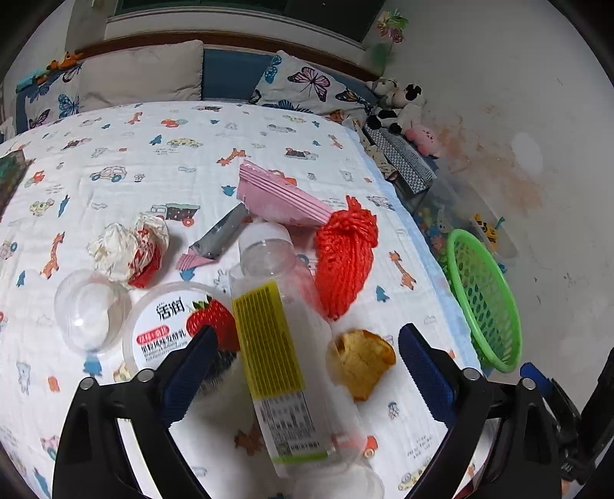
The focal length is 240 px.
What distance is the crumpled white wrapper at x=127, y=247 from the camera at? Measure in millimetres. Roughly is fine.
The distance between the camera and the crumpled white wrapper at x=127, y=247 comes out to 116 mm.
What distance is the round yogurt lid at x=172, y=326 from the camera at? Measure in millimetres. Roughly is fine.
The distance between the camera and the round yogurt lid at x=172, y=326 comes out to 129 mm.
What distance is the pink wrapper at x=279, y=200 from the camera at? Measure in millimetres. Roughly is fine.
The distance between the camera and the pink wrapper at x=279, y=200 comes out to 133 mm.
